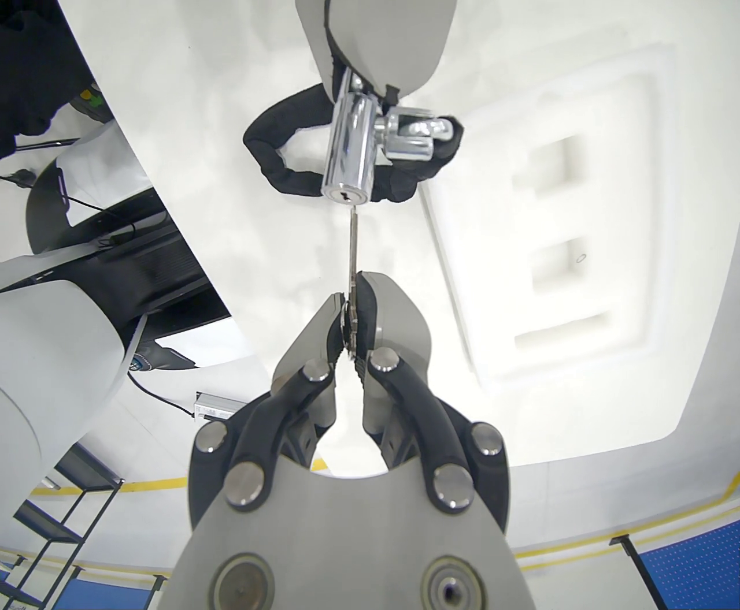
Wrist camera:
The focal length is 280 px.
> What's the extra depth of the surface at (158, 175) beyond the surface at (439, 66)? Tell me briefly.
6.7 centimetres.
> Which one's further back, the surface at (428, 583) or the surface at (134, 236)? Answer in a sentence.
The surface at (134, 236) is farther.
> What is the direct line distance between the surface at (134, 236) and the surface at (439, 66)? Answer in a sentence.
It comes to 73.1 centimetres.
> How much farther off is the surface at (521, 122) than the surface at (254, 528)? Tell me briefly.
Around 15.0 centimetres, I think.
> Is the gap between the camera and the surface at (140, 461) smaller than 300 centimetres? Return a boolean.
true
